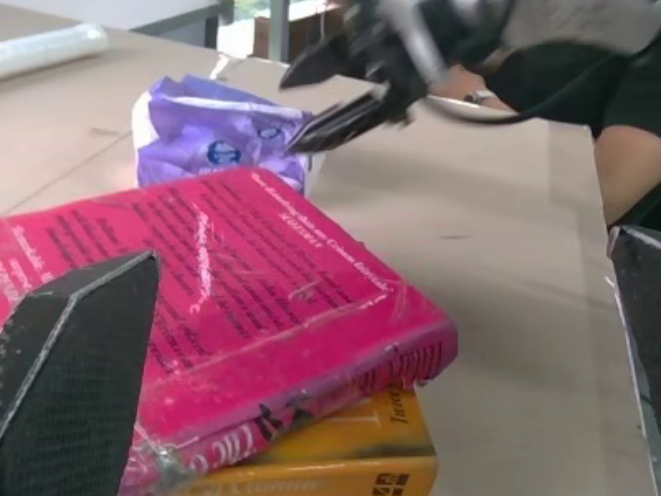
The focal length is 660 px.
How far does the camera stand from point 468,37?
0.343 m

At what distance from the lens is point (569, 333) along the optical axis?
356 millimetres

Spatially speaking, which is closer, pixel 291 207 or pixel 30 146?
pixel 291 207

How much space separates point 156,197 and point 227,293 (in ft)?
0.264

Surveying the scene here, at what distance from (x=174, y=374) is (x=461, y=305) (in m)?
0.191

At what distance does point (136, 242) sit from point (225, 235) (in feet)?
0.129

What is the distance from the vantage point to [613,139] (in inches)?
29.64

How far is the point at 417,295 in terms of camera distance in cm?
28.0

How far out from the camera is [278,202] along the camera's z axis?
1.071 ft

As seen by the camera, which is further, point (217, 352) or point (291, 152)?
point (291, 152)

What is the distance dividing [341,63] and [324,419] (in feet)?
0.680

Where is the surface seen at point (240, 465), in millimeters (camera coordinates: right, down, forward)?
(-32, 77, 233)

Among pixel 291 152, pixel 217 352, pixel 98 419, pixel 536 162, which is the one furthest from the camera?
pixel 536 162

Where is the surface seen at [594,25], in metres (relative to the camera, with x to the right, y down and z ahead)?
(0.131, -0.111, 0.321)

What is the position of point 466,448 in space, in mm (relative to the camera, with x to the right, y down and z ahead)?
(57, 85, 278)

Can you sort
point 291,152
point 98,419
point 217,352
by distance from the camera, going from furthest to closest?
point 291,152 → point 217,352 → point 98,419

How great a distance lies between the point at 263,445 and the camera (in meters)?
0.226

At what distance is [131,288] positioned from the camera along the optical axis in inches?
3.52

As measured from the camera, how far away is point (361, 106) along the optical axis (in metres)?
0.383

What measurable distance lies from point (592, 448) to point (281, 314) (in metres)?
0.150

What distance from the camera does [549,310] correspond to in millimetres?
372

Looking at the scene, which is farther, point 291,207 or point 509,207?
point 509,207

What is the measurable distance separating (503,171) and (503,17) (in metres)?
0.206
